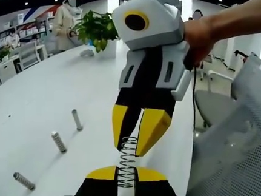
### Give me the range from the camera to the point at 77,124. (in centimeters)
The estimated depth of the point at 77,124 from the camera is 28.5 cm.

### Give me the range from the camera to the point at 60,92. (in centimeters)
The estimated depth of the point at 60,92 from the camera is 45.1 cm.

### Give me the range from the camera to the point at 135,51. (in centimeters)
The estimated depth of the point at 135,51 from the camera is 16.8 cm.

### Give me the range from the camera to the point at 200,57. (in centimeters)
The estimated depth of the point at 200,57 from the camera is 18.1 cm.

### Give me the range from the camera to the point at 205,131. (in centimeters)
The estimated depth of the point at 205,131 from the camera is 25.7 cm.

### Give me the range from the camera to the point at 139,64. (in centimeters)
The estimated depth of the point at 139,64 from the camera is 15.5 cm.

